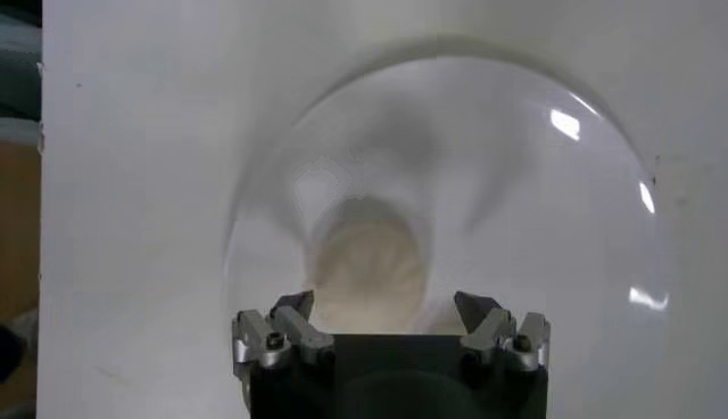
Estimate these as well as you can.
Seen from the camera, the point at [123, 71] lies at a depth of 24.2 centimetres.
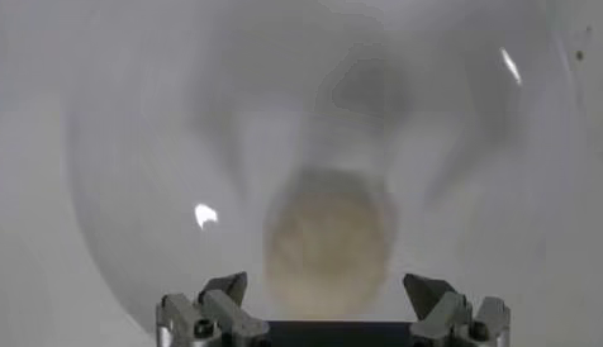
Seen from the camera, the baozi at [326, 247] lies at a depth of 27.6 centimetres.
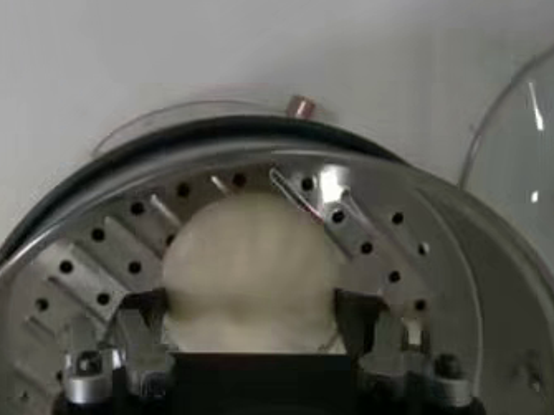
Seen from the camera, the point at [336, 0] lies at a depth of 39.6 centimetres.
